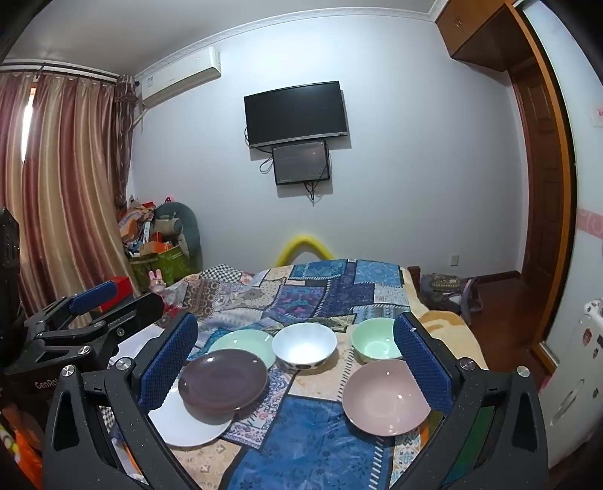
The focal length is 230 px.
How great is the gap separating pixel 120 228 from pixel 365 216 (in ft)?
6.66

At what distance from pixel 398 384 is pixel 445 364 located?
363mm

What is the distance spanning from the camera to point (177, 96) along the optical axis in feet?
5.27

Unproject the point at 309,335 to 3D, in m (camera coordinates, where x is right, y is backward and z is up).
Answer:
(0.035, -0.537, -0.205)

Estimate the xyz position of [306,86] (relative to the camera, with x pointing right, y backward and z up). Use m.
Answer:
(0.085, -1.388, 1.187)

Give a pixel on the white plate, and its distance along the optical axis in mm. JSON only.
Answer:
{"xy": [188, 426], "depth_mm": 310}

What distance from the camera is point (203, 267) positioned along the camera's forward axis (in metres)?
2.01

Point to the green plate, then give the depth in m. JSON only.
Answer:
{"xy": [243, 343], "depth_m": 0.579}

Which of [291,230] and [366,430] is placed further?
[291,230]

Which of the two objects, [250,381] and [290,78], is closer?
[250,381]

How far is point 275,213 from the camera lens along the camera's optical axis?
5.805 ft

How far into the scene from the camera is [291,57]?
1.38 meters

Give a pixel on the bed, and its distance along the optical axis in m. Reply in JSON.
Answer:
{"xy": [320, 444], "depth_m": 0.271}

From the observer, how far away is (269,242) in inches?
72.56

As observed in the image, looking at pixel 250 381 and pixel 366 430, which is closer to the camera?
pixel 366 430

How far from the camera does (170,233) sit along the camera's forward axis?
5.648ft

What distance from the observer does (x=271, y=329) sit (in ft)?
2.06

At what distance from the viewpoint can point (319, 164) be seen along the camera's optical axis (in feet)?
5.06

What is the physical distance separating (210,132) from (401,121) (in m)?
1.51

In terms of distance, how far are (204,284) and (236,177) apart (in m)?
0.95

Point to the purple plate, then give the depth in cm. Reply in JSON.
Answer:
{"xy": [222, 380], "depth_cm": 42.2}
